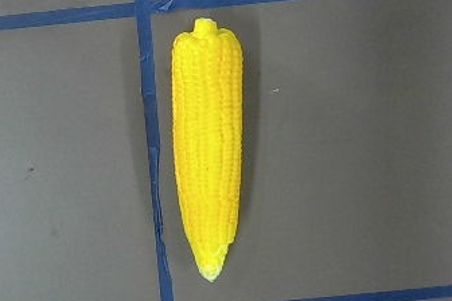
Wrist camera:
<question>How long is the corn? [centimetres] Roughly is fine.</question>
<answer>19 cm</answer>
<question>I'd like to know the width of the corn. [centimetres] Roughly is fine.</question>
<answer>5 cm</answer>
